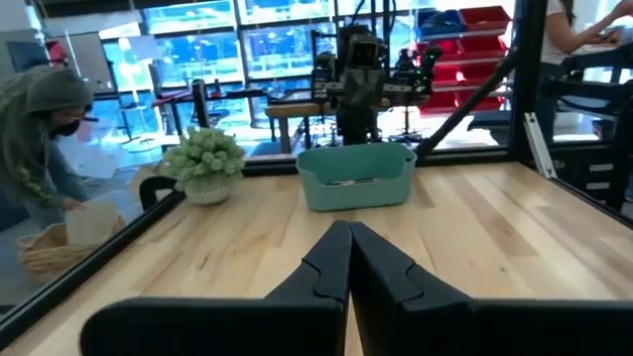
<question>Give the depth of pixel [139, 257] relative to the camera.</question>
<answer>Roughly 42.2 cm from the viewpoint.</answer>
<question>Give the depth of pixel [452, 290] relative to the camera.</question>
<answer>Roughly 6.2 cm from the viewpoint.</answer>
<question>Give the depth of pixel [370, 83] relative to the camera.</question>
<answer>Roughly 52.8 cm from the viewpoint.</answer>
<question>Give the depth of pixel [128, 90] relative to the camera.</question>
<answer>Roughly 338.6 cm from the viewpoint.</answer>
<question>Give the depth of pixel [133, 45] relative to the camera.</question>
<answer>Roughly 327.5 cm from the viewpoint.</answer>
